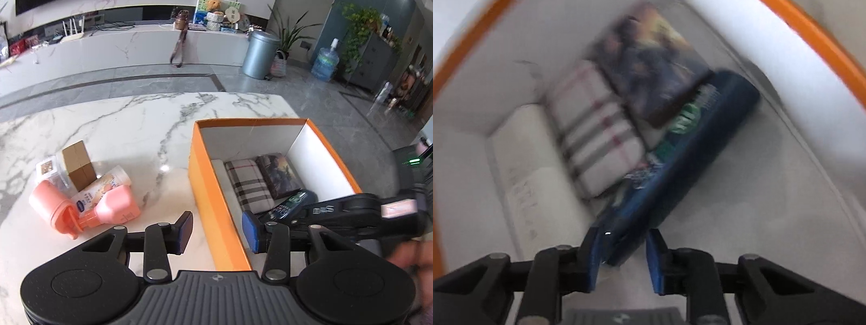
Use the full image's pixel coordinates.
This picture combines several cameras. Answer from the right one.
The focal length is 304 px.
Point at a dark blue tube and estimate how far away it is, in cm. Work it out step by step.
Location: (681, 150)
Edges: (651, 151), (692, 185)
Apparent span = sqrt((692 - 651)^2 + (185 - 151)^2) = 53 px
Real span: about 3.1 cm
Depth = focal length * real span / apparent span = 304 * 3.1 / 53 = 17.8 cm
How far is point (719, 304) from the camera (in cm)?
6.3
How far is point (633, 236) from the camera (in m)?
0.181
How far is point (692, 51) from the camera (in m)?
0.185
